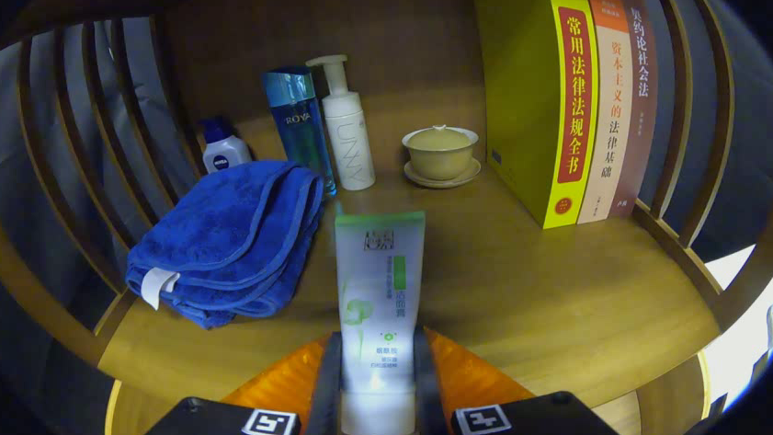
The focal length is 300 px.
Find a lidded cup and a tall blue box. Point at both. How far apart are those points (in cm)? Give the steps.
Lidded cup: pixel (440, 148), depth: about 33.8 cm
Tall blue box: pixel (299, 126), depth: about 34.5 cm
Gap in the image plane: about 17.3 cm
Depth gap = 34.5 - 33.8 = 0.7 cm
Distance = sqrt(gap in the image plane^2 + depth gap^2) = sqrt(17.3^2 + 0.7^2) = 17.3 cm
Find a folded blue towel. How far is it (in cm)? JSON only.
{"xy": [231, 241], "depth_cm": 24.0}
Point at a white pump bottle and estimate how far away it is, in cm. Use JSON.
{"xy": [346, 126], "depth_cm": 37.2}
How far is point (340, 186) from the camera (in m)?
0.432
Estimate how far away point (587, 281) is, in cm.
21.2
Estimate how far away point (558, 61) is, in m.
0.173
